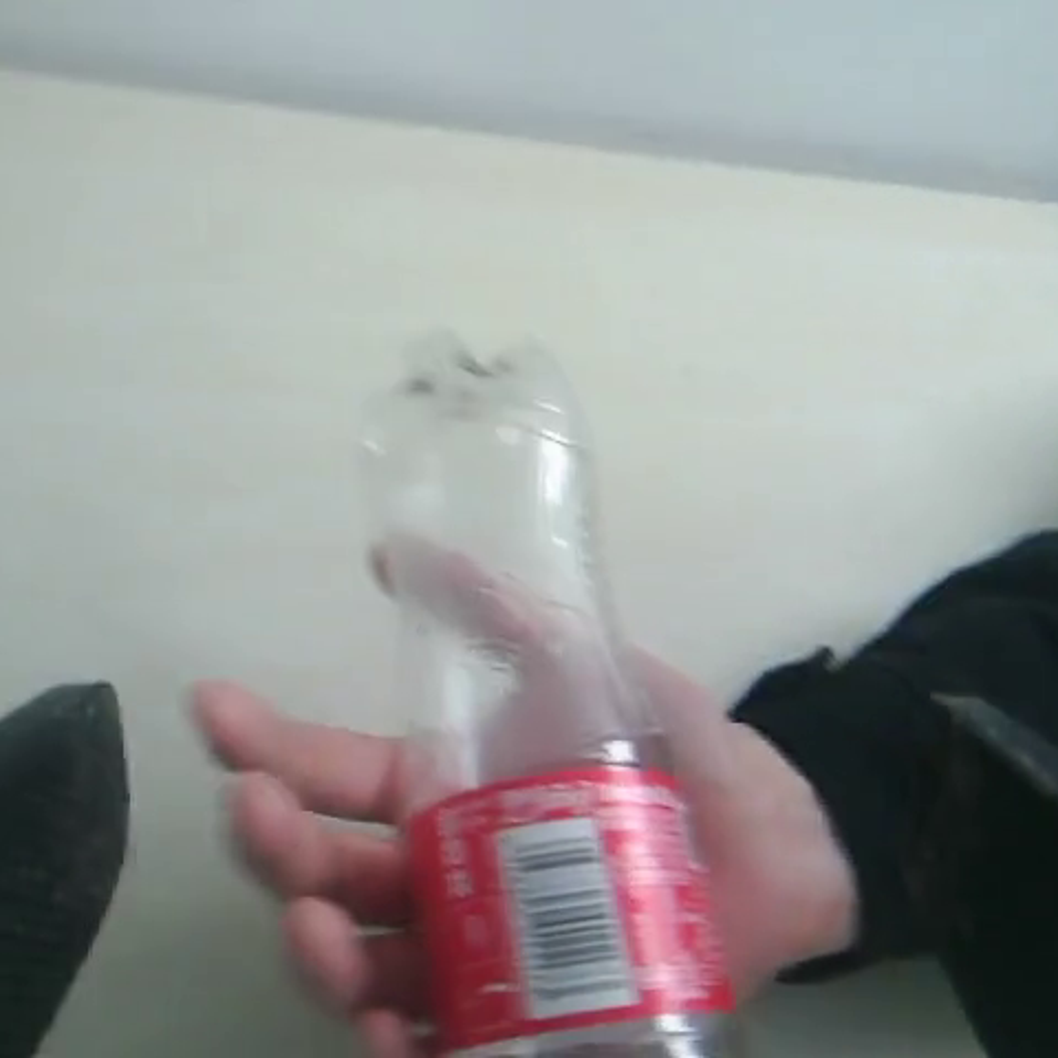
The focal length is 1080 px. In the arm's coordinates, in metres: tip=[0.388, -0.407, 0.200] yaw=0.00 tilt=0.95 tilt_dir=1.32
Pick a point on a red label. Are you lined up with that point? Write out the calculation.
Red label: pixel (560, 893)
Spot straight below the gripper: (332, 935)
Offset right in the image: about 0.034 m
Offset up in the image: about 0.004 m
Image right, in the arm's axes = (cos(yaw), sin(yaw)) = (cos(0.00), sin(0.00)) = (1.000, 0.000)
Image up, in the arm's axes = (-sin(yaw), cos(yaw)) = (0.000, 1.000)
Move = offset right * image right + offset up * image up = 0.034 * (1.000, 0.000) + 0.004 * (0.000, 1.000) = (0.034, 0.004) m
Goal = tip + move = (0.388, -0.407) + (0.034, 0.004) = (0.422, -0.403) m
Distance to move = sqrt(0.034^2 + 0.004^2) = 0.034 m
Lined up (within 0.02 m)? 0.034 >= 0.02, so no
